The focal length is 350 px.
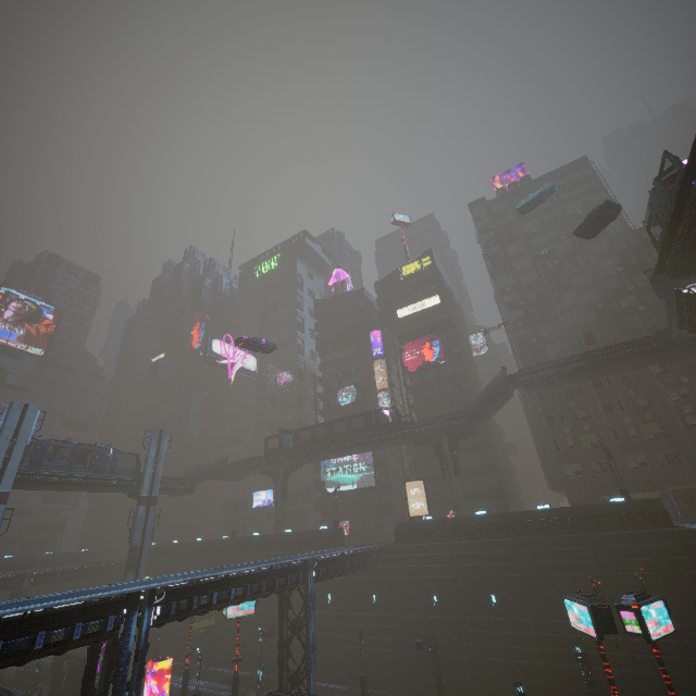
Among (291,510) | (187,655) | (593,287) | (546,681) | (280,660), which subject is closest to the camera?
(280,660)

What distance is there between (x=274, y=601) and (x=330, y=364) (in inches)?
1454

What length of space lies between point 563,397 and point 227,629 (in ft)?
169

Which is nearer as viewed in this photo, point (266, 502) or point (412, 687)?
point (412, 687)

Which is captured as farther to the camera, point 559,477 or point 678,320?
point 559,477

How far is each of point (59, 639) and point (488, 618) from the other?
104 feet

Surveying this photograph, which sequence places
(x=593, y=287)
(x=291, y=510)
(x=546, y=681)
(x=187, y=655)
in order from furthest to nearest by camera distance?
(x=291, y=510)
(x=593, y=287)
(x=187, y=655)
(x=546, y=681)

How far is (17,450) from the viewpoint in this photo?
32.6 metres

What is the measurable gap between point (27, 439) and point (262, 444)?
42636mm

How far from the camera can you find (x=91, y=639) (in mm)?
15430

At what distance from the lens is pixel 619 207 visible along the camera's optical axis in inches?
1102

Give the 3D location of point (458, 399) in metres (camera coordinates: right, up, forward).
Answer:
(16.17, -7.57, 50.97)

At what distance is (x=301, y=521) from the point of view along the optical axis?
2409 inches

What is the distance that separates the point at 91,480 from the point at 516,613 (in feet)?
145

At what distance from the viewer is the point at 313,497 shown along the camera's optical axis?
62.1 meters

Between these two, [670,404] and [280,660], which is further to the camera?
[670,404]

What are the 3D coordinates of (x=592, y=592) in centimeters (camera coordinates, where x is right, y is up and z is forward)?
(1972, -1972, 2811)

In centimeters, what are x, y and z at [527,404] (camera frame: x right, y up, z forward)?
(2505, -780, 4844)

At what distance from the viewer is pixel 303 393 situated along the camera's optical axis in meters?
74.9

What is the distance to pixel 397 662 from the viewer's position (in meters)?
33.4

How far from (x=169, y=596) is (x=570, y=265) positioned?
186ft

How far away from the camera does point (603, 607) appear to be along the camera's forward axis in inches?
719

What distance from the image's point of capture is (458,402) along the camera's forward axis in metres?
51.2
